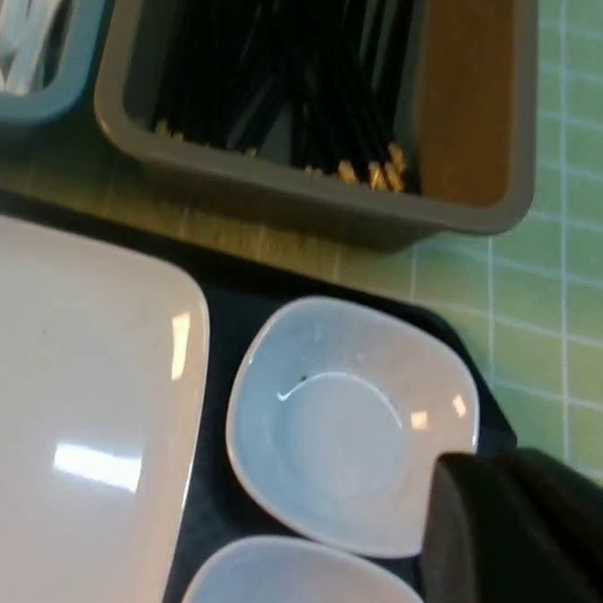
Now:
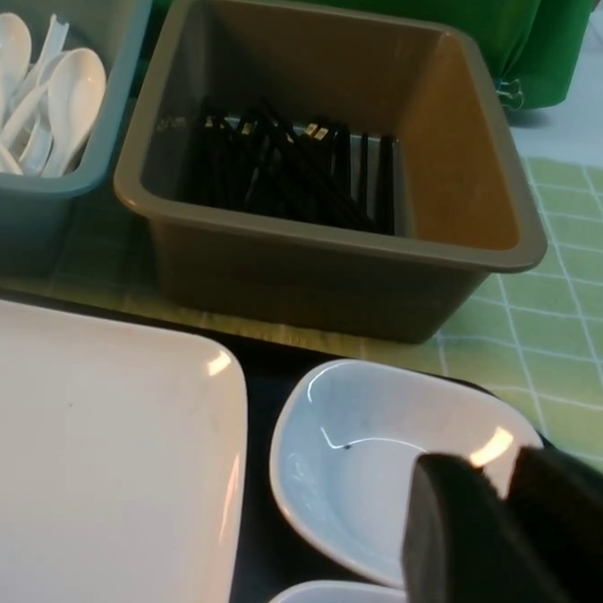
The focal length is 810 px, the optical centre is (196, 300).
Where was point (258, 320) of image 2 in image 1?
[238, 220]
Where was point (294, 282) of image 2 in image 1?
[274, 207]
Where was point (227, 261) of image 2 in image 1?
[207, 187]
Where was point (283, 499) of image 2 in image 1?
[232, 445]
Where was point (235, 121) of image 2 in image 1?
out of view
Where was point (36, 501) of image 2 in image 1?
[17, 427]
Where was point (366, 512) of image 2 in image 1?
[310, 443]
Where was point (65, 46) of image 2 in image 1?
out of view
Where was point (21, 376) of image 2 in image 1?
[2, 289]
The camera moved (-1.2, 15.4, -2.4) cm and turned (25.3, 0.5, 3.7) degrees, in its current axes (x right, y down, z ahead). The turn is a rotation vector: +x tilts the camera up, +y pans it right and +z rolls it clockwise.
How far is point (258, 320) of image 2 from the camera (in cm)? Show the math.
Match in image 1: (238, 220)
Lens distortion: small
With the camera's turn undone = (238, 220) rotated by (-25.3, -0.5, -3.7) degrees = (240, 586)
Shift in y = 586 - 320 = 266 px
Pixels from centre = 586 - 300 = 286 px
Depth = (focal length * move down - pixels from centre * move ahead) / shift = (810 * 15.4 - 286 * (-2.4)) / 266 = (12474 - (-686.4)) / 266 = 13160.4 / 266 = 49.5 cm
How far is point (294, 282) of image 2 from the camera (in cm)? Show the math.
Match in image 1: (274, 207)
Lens distortion: small
With the camera's turn undone = (274, 207) rotated by (-25.3, -0.5, -3.7) degrees = (276, 570)
Shift in y = 570 - 282 = 288 px
Pixels from centre = 570 - 300 = 270 px
Depth = (focal length * move down - pixels from centre * move ahead) / shift = (810 * 15.4 - 270 * (-2.4)) / 288 = (12474 - (-648)) / 288 = 13122 / 288 = 45.6 cm
